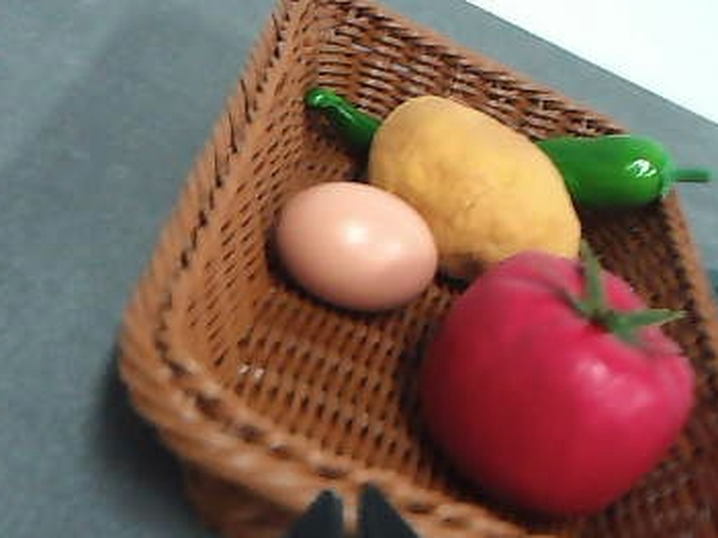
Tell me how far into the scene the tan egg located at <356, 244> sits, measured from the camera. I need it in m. 0.312
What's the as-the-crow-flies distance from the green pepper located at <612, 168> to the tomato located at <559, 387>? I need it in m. 0.172
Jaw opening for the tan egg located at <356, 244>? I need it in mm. 59
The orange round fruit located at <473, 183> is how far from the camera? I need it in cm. 34.5
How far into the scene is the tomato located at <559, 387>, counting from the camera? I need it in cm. 25.7
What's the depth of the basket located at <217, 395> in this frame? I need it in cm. 20.6
